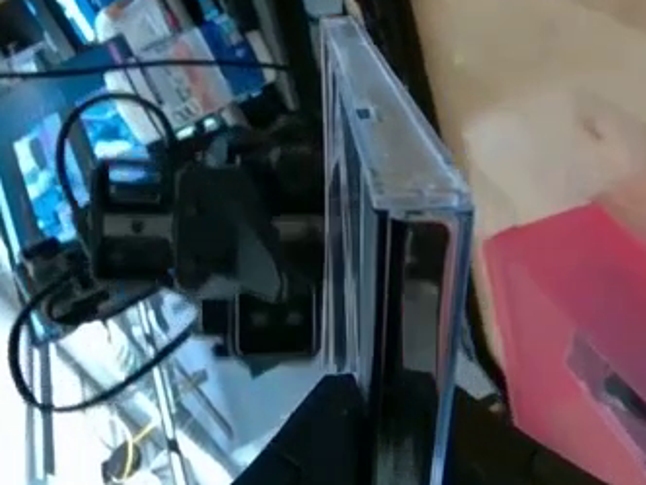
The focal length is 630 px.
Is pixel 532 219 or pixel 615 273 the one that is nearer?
pixel 615 273

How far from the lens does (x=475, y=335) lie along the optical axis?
2.580ft

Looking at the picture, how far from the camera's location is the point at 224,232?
26.9 cm

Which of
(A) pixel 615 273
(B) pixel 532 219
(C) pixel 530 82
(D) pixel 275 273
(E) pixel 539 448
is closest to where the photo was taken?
(E) pixel 539 448

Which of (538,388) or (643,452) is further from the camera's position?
(538,388)

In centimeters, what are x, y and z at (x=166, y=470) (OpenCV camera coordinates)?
(-86.0, 124.9, 337.6)

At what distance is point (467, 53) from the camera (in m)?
0.466

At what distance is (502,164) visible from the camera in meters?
0.500

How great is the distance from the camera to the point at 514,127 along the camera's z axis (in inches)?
17.77

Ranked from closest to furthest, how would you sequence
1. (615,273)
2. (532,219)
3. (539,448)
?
1. (539,448)
2. (615,273)
3. (532,219)

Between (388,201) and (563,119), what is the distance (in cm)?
34.6

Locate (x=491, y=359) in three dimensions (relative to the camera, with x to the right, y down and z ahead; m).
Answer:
(0.209, 0.146, 0.780)

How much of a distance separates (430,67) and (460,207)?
512 mm

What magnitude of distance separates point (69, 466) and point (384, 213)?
3.558 metres

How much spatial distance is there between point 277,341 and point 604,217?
0.689ft

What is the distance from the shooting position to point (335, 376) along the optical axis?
101mm

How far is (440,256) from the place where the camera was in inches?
2.77

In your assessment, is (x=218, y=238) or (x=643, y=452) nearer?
(x=218, y=238)

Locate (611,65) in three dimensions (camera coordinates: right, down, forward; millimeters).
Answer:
(141, -86, 312)

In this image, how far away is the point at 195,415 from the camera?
11.494 feet

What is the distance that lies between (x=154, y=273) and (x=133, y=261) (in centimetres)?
1.1

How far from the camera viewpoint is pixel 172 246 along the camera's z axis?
28.3 cm
